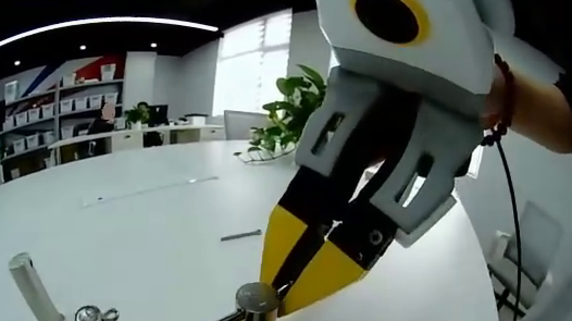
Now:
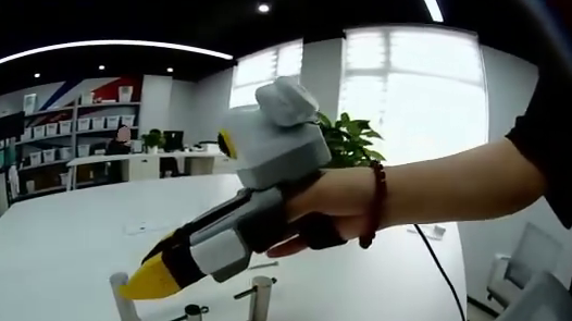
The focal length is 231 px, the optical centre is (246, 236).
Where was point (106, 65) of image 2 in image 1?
[87, 45]
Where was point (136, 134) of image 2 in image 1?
[120, 111]
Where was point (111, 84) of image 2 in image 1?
[93, 63]
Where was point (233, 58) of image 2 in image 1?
[219, 30]
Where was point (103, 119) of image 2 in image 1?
[86, 99]
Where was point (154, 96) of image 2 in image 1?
[138, 72]
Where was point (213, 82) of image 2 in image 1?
[198, 55]
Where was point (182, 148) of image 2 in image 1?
[166, 122]
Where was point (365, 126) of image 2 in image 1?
hidden
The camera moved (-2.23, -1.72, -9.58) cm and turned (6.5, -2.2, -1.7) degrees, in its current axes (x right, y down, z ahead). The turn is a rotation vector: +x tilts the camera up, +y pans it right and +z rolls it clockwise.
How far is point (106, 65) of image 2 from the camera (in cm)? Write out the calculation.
Same point in image 1: (87, 45)
Lens distortion: too large to triangulate
Depth by eye ≈ 354.4 cm
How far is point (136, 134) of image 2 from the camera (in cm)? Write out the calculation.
Same point in image 1: (120, 111)
Lens distortion: too large to triangulate
Depth by eye ≈ 453.6 cm
